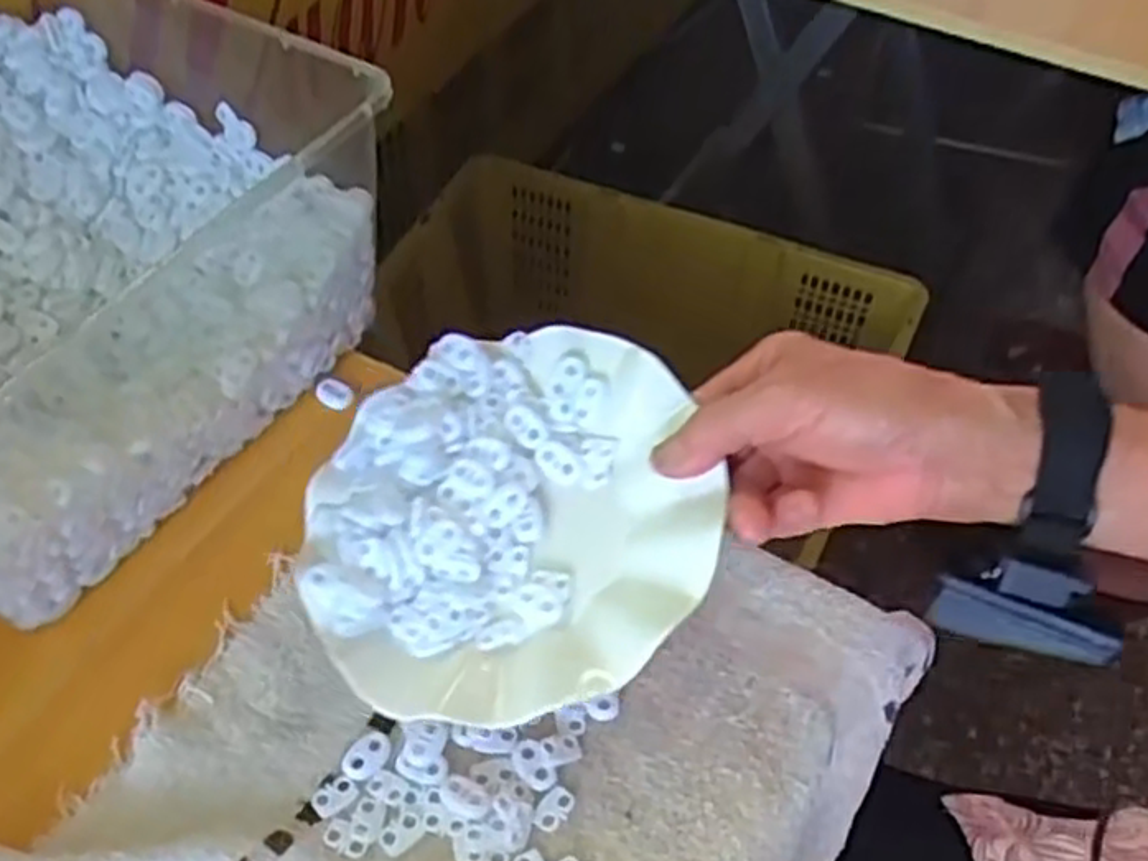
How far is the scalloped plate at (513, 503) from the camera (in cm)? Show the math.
Endpoints: (304, 526), (724, 526)
True size ≈ 18.0 cm
Size in pixels = 724 - 304 = 420 px
Focal length ≈ 1010 px
Depth = focal length · true size / size in pixels = 1010 · 18.0 / 420 = 43.3 cm
